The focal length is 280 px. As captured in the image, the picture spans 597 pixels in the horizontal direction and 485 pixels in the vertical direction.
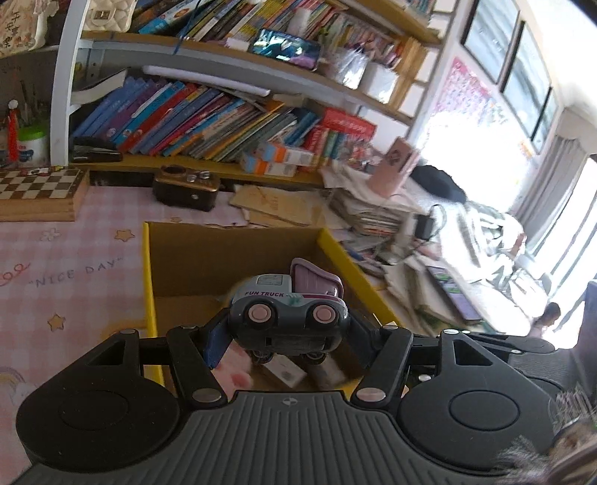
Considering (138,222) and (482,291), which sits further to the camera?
(482,291)

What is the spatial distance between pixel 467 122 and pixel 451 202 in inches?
21.26

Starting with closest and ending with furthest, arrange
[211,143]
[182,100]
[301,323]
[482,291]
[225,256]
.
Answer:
[301,323] → [225,256] → [182,100] → [211,143] → [482,291]

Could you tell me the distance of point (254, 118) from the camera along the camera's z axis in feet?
2.10

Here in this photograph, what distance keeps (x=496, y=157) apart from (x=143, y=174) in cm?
220.5

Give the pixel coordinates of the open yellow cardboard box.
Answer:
(149, 268)

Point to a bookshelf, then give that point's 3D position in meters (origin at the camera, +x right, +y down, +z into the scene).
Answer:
(209, 123), at (-0.189, -0.298, 0.601)

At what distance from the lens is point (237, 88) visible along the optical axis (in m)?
0.56

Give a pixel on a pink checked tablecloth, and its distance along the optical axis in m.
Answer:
[56, 283], 0.274 m

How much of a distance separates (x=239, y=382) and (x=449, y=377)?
0.19m

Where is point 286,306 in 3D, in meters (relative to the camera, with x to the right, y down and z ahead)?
(-0.001, 0.026, 0.122)

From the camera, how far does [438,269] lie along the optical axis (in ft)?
1.74

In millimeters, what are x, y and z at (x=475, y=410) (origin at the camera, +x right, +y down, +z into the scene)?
(44, 38, 46)

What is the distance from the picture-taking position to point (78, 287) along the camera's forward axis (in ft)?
0.95

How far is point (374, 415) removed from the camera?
0.05 m

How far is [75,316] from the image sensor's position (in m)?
0.26

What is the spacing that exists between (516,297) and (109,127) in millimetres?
2434

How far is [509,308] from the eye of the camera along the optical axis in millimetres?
1434

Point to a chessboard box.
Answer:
(37,190)

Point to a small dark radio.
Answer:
(186, 188)

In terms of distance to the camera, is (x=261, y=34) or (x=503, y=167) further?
(x=503, y=167)

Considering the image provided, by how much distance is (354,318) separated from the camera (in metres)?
0.12
